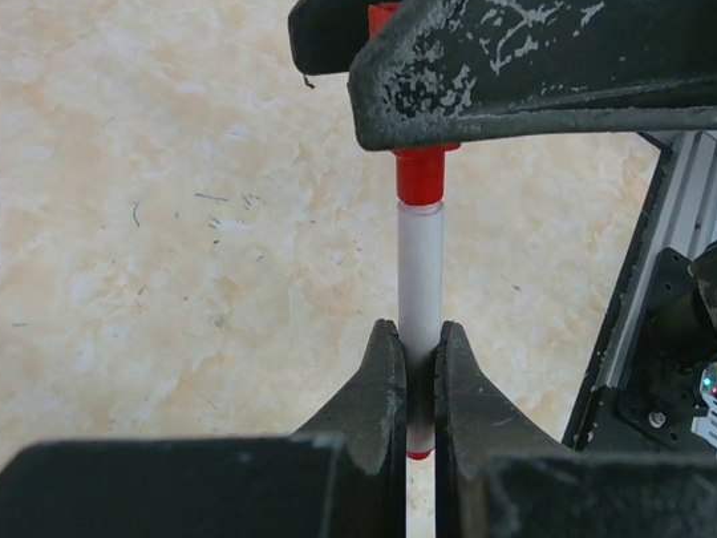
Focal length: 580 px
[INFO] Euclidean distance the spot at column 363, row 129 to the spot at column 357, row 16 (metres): 0.04
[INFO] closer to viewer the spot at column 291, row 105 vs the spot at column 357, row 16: spot at column 357, row 16
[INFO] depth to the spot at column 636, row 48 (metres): 0.08
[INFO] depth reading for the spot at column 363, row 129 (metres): 0.08
